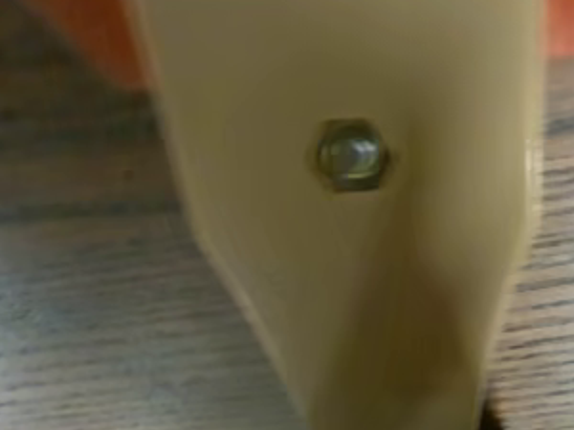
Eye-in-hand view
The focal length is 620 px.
the surface at (140, 421) distance from viewpoint: 10.4 cm
the surface at (16, 387) z-depth: 10.7 cm
camera range to the surface at (408, 392): 8.0 cm
